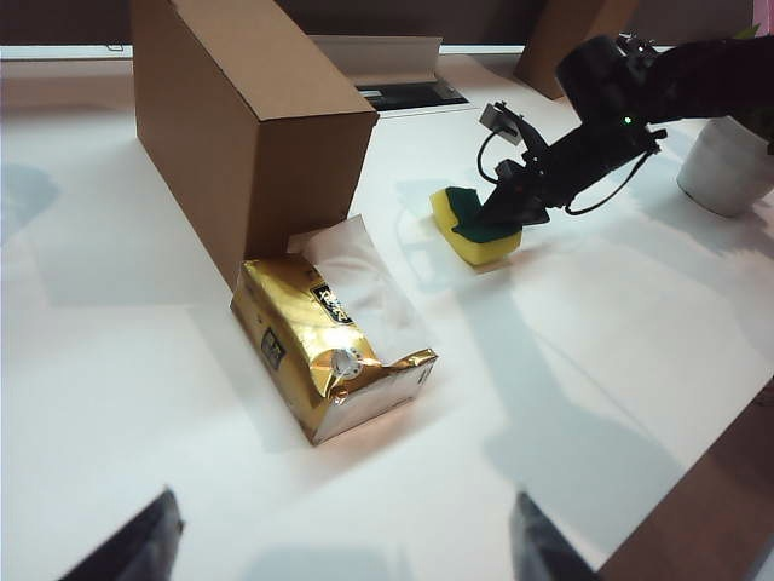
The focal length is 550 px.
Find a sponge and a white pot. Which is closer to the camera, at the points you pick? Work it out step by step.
Sponge: at (479, 242), depth ≈ 57.2 cm
White pot: at (727, 172), depth ≈ 83.3 cm
Comparison: 57.2 < 83.3
Closer to the camera: sponge
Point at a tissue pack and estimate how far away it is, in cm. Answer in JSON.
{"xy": [334, 384], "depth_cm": 36.2}
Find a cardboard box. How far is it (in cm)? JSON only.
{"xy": [254, 130], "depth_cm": 34.2}
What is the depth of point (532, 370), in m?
0.51
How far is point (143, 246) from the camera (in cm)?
46.5
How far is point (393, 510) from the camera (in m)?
0.38
